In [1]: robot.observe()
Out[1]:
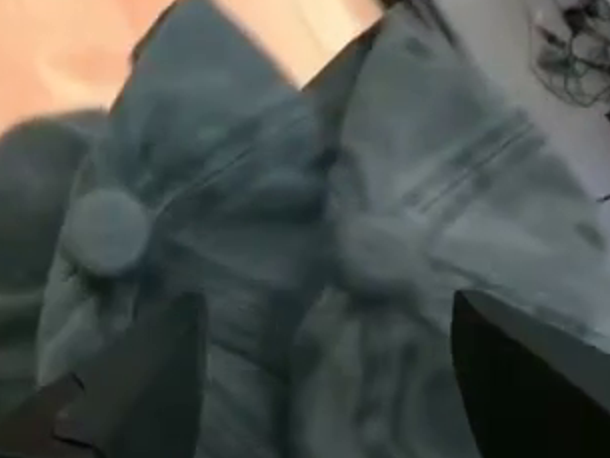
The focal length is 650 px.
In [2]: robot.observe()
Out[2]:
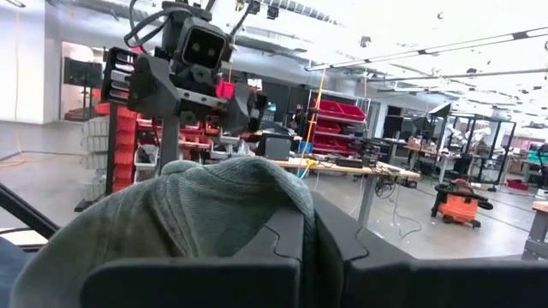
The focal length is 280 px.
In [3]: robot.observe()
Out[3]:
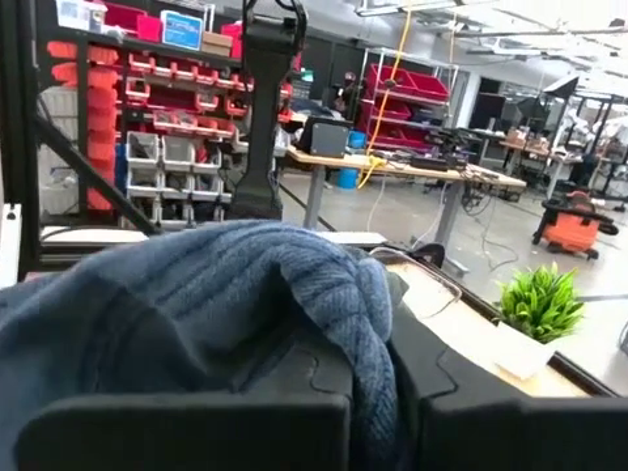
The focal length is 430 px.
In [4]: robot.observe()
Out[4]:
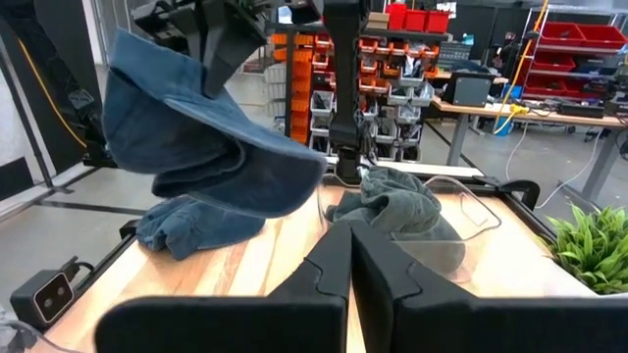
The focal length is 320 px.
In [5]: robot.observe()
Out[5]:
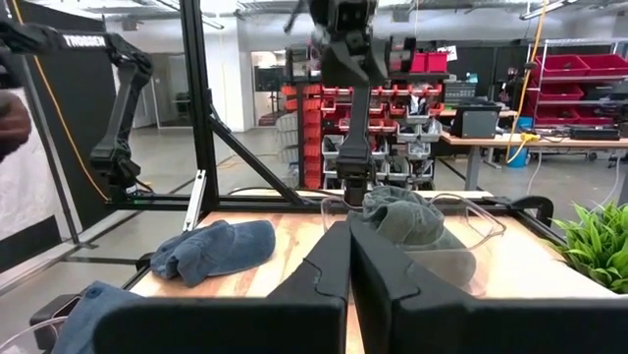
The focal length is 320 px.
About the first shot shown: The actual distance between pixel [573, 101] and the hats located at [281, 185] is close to 2147 mm.
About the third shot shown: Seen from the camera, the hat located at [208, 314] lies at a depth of 95 mm.
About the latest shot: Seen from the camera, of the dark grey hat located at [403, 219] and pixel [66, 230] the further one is pixel [66, 230].
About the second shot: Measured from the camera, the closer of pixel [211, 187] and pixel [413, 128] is pixel [211, 187].
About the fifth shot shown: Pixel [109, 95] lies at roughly 2569 mm from the camera.
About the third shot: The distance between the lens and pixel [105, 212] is 2426 mm.
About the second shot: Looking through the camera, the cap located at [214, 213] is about 111 mm away.
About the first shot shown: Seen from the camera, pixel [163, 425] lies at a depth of 78 mm.
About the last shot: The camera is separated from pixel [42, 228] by 2012 mm.
